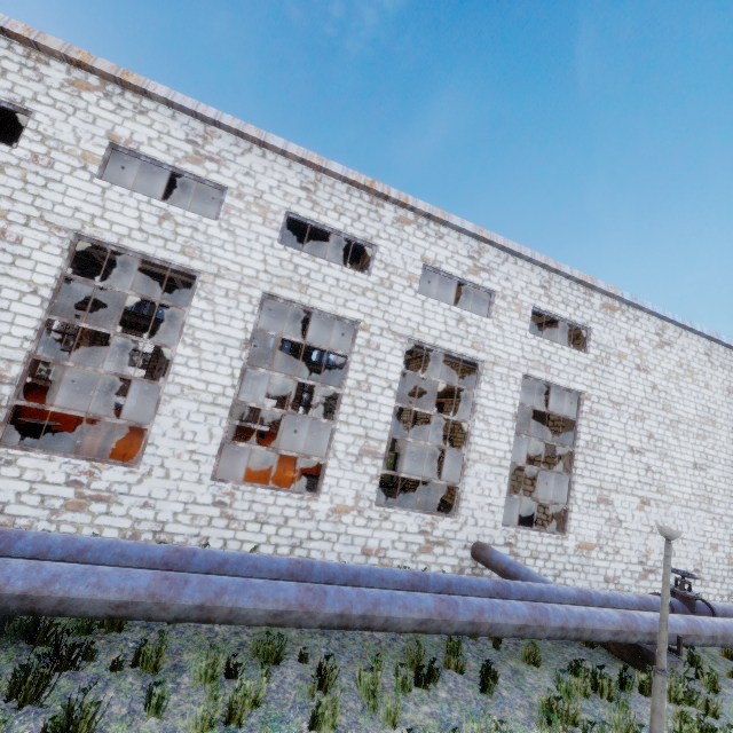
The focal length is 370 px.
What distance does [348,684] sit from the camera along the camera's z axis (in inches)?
222

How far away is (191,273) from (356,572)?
26.9ft

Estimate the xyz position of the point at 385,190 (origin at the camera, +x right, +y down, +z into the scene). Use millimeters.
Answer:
(586, -5453, 11367)

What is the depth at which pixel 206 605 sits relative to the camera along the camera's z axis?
4996mm

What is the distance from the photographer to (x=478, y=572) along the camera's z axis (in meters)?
11.4

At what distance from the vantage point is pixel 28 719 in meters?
3.98

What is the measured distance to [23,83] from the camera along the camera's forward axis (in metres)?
8.72

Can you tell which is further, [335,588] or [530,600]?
[530,600]

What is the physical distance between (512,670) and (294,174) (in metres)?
13.0

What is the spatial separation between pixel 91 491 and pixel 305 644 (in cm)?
591

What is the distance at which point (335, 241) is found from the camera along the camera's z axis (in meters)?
15.5

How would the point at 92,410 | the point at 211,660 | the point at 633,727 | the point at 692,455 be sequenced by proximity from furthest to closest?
the point at 92,410 > the point at 692,455 > the point at 633,727 > the point at 211,660

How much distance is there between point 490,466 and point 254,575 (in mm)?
8272

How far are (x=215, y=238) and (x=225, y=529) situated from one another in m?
7.55

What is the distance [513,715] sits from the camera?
18.9ft

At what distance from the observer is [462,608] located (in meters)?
6.33

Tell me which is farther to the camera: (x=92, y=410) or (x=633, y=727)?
(x=92, y=410)

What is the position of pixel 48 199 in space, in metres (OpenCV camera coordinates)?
(-7.50, -3.93, 8.65)

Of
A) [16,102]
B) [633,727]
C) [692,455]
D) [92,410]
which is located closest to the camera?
[633,727]

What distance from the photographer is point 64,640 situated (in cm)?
525

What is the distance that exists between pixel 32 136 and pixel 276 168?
18.5ft

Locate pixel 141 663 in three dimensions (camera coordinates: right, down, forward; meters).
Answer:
(-3.11, 4.11, 5.06)

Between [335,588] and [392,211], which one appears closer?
[335,588]
